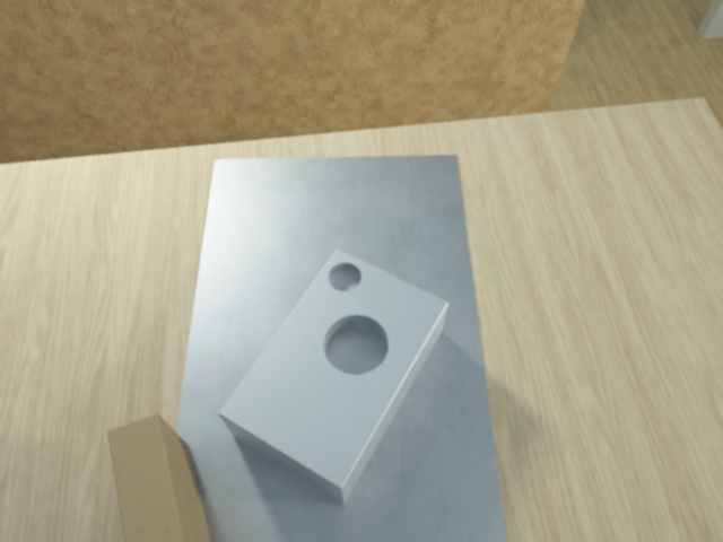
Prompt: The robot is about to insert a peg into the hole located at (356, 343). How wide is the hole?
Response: approx. 4.0 cm

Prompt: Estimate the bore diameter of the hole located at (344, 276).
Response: approx. 2.2 cm

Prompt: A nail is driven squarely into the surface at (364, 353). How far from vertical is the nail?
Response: approx. 0°

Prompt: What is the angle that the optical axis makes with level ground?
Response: approx. 59°

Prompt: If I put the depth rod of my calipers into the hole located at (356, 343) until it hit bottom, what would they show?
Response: approx. 2.0 cm

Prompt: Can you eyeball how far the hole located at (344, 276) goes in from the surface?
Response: approx. 0.9 cm

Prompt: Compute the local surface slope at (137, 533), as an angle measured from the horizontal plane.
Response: approx. 0°

